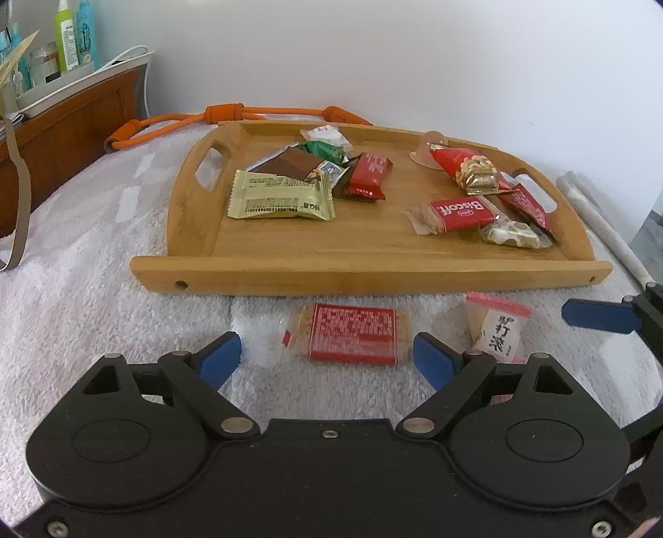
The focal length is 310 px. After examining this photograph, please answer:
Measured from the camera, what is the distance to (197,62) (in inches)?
17.62

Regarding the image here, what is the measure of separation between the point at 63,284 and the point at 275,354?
7.04 inches

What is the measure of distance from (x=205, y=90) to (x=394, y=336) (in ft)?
1.824

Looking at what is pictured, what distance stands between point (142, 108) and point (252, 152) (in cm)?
46.2

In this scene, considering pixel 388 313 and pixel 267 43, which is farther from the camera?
pixel 267 43

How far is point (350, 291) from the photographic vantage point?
17.7cm

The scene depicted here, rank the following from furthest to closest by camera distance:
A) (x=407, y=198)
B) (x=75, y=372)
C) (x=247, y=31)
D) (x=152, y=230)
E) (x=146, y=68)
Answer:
(x=146, y=68)
(x=247, y=31)
(x=407, y=198)
(x=152, y=230)
(x=75, y=372)

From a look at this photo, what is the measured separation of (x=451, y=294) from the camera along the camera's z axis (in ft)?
0.628

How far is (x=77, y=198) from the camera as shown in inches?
10.52

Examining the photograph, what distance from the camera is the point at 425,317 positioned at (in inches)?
7.10

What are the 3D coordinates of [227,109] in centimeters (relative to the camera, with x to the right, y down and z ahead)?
(-15.1, -22.5, 40.0)

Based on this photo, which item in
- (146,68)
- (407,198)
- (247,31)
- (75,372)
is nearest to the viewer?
(75,372)

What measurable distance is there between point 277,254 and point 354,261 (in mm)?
53

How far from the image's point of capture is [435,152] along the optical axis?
30.1 centimetres

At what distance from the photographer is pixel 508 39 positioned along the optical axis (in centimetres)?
30.1

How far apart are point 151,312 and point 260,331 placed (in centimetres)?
7.0

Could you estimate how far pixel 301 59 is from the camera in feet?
1.368

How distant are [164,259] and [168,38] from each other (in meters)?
0.548

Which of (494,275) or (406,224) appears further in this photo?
(406,224)

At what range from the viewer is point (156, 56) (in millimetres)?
444

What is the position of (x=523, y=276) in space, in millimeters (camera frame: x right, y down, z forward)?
(133, 10, 183)

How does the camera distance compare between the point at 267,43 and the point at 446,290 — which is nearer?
the point at 446,290

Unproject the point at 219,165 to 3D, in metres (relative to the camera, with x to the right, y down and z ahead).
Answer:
(-0.102, -0.090, 0.268)
